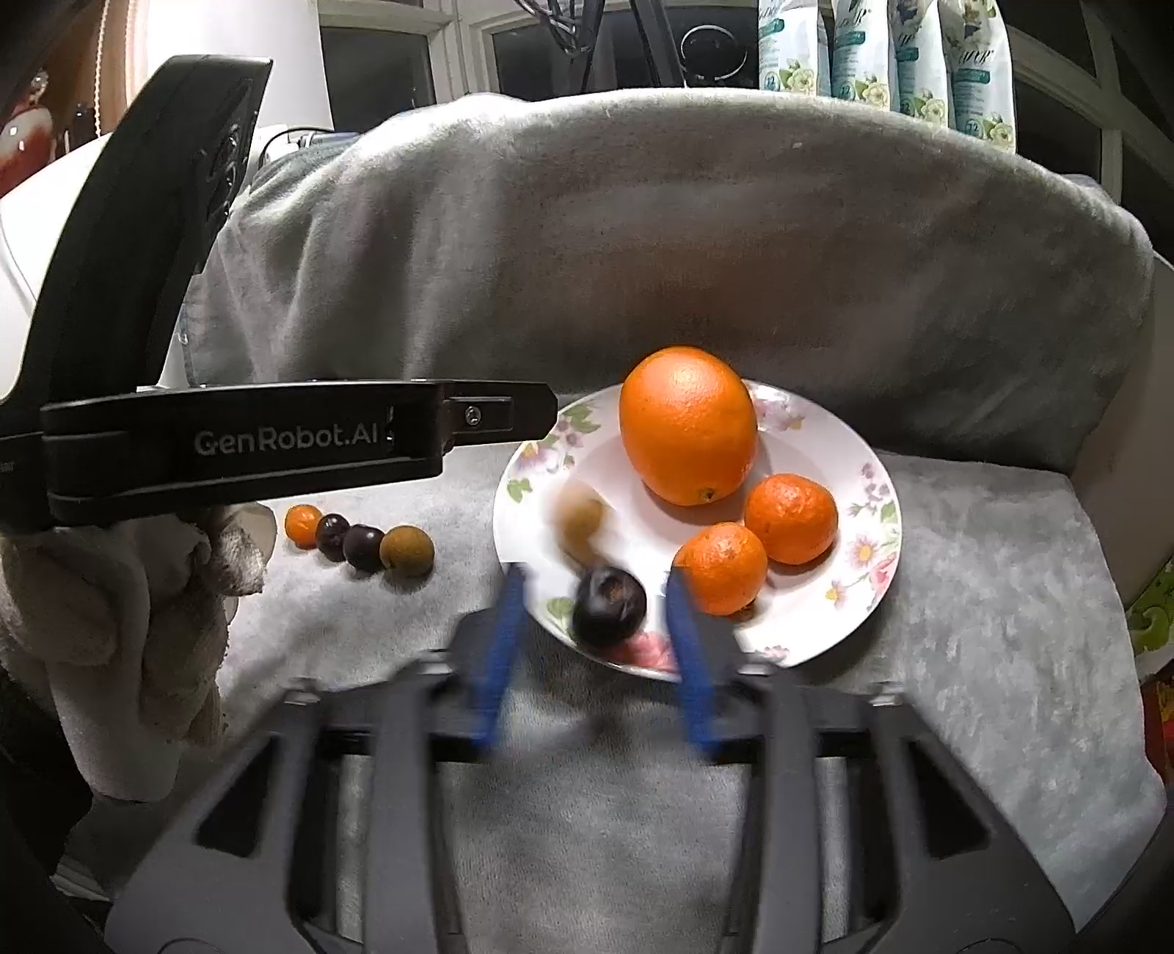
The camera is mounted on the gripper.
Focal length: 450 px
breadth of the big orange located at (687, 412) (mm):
61
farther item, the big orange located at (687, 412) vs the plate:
big orange
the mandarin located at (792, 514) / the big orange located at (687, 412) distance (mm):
61
